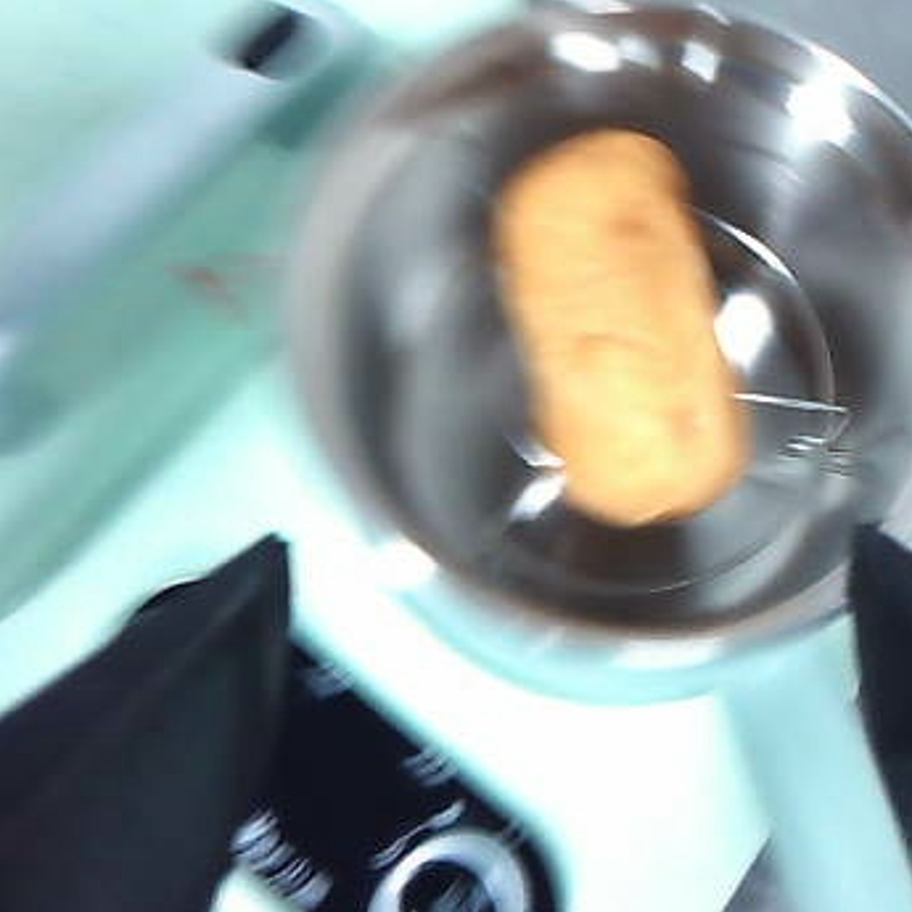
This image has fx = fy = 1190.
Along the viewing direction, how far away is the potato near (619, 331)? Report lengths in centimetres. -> 25.2 cm
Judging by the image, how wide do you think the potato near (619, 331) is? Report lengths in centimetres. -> 4.6 cm
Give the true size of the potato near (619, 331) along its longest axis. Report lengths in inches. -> 3.5 in
